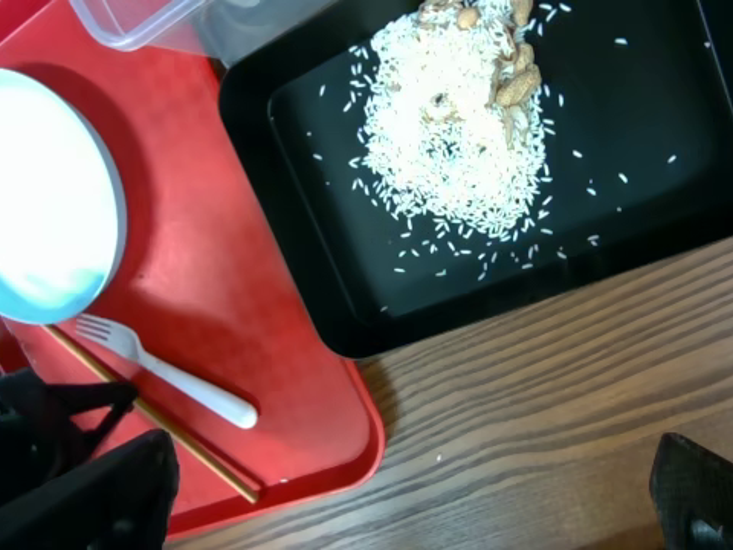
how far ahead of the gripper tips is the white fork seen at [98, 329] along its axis Still 26.0 centimeters.
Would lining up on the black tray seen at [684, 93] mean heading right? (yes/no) Yes
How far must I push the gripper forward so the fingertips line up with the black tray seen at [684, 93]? Looks like 20.8 centimeters.
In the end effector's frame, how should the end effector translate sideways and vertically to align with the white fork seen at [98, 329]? Move the gripper 25.0 centimeters left and 12.9 centimeters down.
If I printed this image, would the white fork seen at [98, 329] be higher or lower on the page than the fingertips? The white fork seen at [98, 329] is higher in the image.
